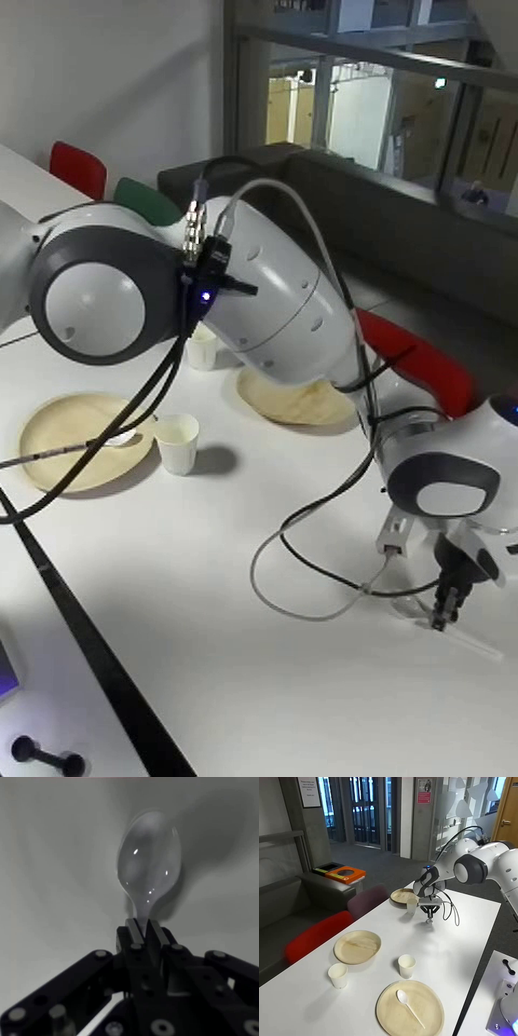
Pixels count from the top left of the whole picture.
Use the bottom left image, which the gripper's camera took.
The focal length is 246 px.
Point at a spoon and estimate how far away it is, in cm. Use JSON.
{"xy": [149, 857], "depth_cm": 15.8}
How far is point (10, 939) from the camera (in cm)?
19.3
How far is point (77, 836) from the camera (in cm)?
15.9
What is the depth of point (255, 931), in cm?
16.5
